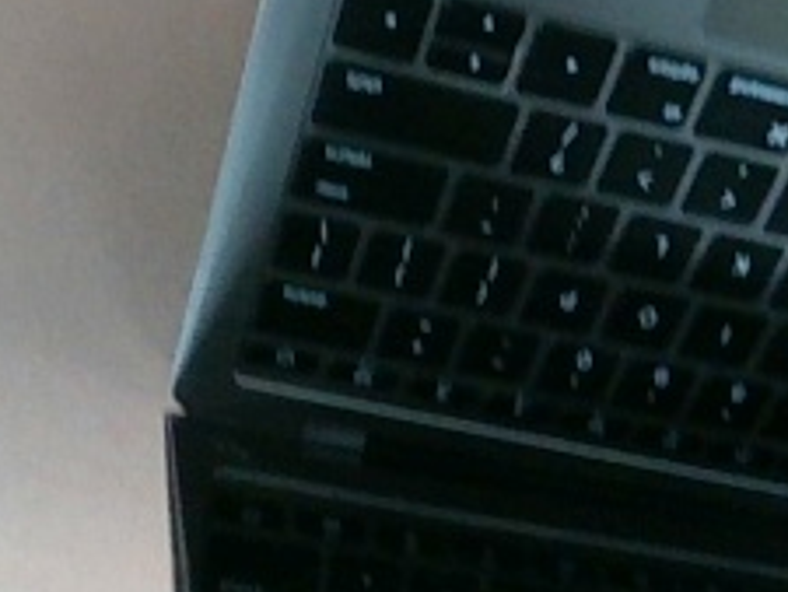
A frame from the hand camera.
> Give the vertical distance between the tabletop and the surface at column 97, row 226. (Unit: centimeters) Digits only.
0.0
